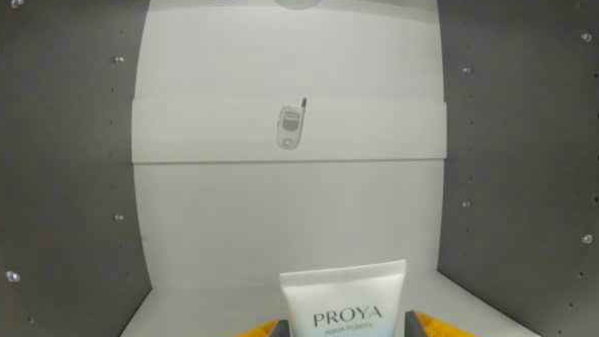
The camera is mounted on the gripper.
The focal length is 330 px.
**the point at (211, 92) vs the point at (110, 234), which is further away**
the point at (211, 92)

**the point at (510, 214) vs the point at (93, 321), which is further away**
the point at (510, 214)

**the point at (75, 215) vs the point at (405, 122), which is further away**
the point at (405, 122)

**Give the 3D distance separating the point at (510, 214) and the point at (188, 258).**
346 millimeters

